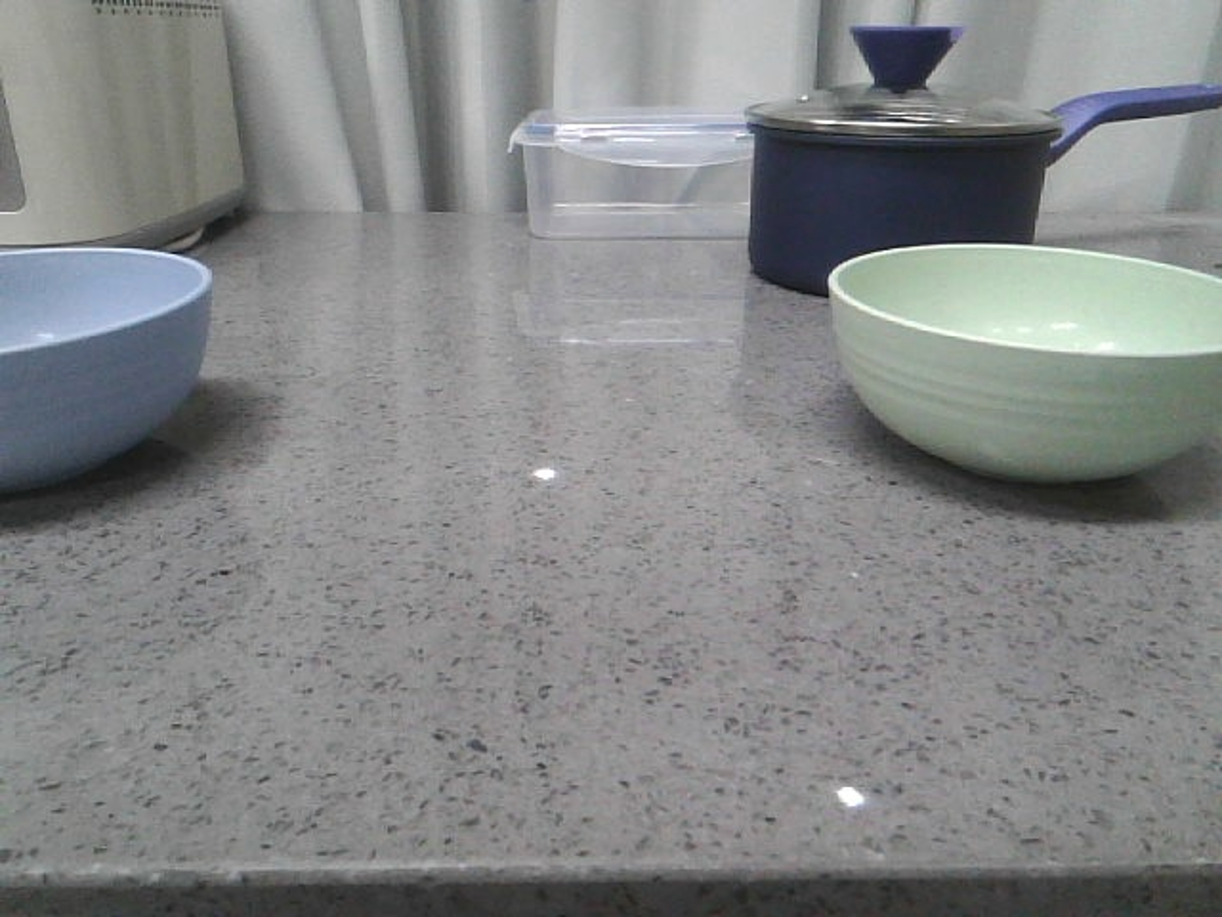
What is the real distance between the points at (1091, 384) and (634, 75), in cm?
60.2
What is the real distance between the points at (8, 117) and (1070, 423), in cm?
51.3
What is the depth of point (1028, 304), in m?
0.37
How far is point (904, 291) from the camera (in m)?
0.37
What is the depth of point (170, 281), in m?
0.36
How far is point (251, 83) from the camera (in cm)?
70.7
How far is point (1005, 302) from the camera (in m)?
0.37
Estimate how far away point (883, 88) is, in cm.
51.9
